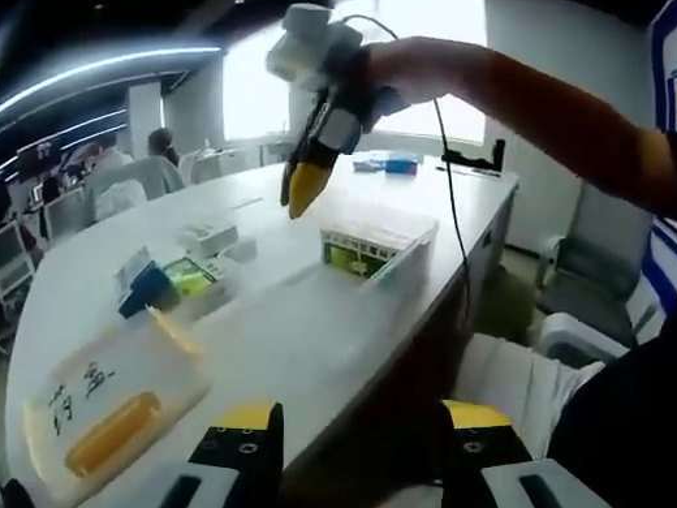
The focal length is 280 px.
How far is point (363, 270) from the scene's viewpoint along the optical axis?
351 mm

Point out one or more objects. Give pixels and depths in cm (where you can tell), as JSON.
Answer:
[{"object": "blue box", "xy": [149, 288], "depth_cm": 28.1}, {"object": "clear lid", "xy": [110, 409]}, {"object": "white chair", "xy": [578, 338], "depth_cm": 32.9}, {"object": "white table", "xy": [279, 338], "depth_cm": 25.6}, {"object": "green-and-white box", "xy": [359, 254], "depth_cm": 35.0}, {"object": "clear storage bin", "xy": [402, 259]}]

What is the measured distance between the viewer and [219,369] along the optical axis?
0.22 m

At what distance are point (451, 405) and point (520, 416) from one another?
282 millimetres

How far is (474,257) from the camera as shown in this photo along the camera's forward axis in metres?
0.48

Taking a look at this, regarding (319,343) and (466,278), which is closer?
(319,343)

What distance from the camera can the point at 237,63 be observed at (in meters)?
2.99

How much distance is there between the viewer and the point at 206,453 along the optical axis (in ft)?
0.20

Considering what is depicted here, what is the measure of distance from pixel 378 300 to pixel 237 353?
164 millimetres

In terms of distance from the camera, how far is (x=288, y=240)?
0.47 m

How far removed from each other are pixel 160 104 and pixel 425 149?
4.87 metres

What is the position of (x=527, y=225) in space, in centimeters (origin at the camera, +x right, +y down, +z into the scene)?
(150.5, -25.9, 182.3)

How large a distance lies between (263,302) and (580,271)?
4.415 ft

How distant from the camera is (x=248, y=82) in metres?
3.03

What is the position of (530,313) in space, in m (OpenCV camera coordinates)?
(1.070, 0.316, 1.240)

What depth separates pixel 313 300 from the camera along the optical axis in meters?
0.31

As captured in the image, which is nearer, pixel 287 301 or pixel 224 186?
pixel 287 301

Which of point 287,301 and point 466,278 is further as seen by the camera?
point 466,278
